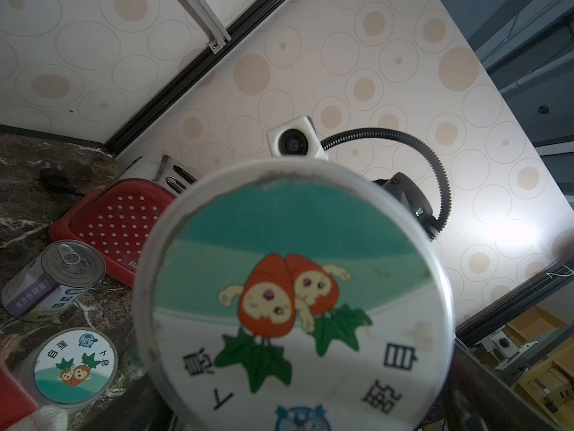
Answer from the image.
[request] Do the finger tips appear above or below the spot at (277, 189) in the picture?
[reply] Below
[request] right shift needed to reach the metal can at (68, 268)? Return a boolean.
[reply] False
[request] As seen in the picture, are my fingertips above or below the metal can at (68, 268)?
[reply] Below
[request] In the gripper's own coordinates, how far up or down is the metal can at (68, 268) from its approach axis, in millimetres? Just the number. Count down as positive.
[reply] 127
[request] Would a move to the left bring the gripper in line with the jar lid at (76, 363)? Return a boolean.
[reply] True
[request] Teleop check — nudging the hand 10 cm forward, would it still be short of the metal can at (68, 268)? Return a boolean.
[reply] True
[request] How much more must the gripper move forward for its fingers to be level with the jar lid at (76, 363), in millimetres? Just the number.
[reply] 113
